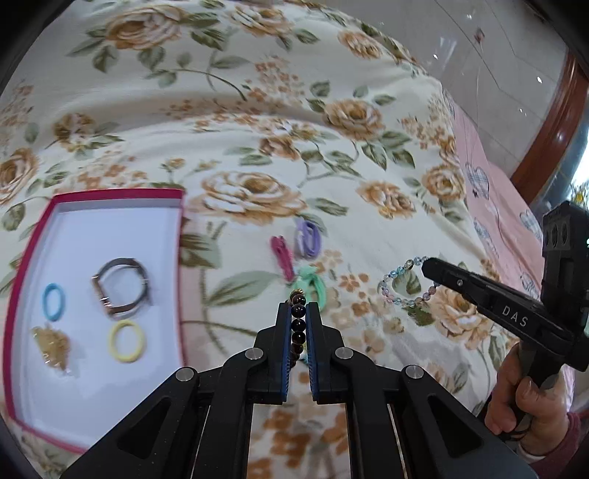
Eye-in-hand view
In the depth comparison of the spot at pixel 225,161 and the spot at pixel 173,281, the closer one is the spot at pixel 173,281.
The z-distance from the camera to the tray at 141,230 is 22 centimeters.
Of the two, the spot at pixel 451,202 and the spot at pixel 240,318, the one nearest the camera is the spot at pixel 240,318.
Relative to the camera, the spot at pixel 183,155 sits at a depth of 32 centimeters.
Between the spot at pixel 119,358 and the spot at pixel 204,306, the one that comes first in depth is the spot at pixel 119,358.
